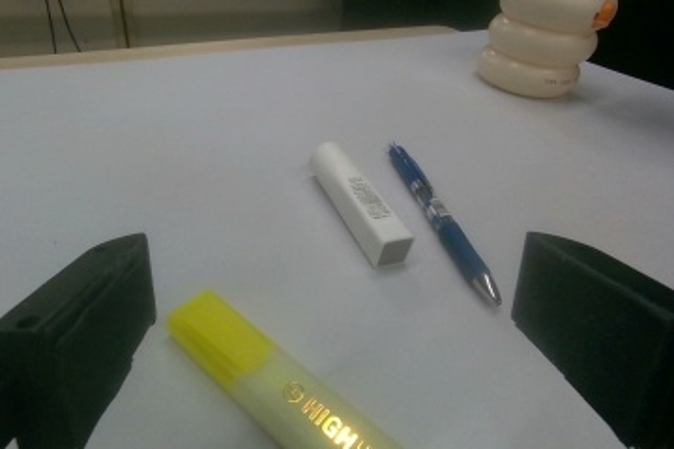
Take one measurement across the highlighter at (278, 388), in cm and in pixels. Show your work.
Actual size ≈ 2.4 cm
Edge pixels: (253, 419), (299, 364)
Size in pixels = sqrt((299 - 253)^2 + (419 - 364)^2) = 72 px
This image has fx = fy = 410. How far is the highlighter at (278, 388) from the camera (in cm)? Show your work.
Depth = focal length * actual size / size in pixels = 410 * 2.4 / 72 = 13.7 cm
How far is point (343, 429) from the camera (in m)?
0.13
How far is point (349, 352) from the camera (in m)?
0.17
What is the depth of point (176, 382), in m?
0.15
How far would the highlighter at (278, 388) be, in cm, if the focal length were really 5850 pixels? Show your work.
Depth = focal length * actual size / size in pixels = 5850 * 2.4 / 72 = 195.0 cm
